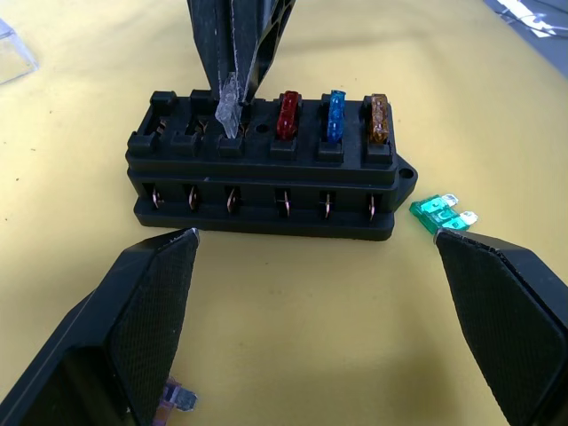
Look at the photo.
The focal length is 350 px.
Who is nearer to the camera, the point at 400,338 or the point at 280,36?
Answer: the point at 400,338
Camera distance of the fuse box at 267,177? In centimetres, please.
Answer: 11.3 cm
Is the point at 444,361 at a shallower depth than the point at 523,18?
Answer: yes
If you measured from the camera, would the point at 547,41 or the point at 156,161 be closer?
Answer: the point at 156,161
From this vantage point, how far off is the point at 313,313? In centimetres, please.
Answer: 10.7 cm
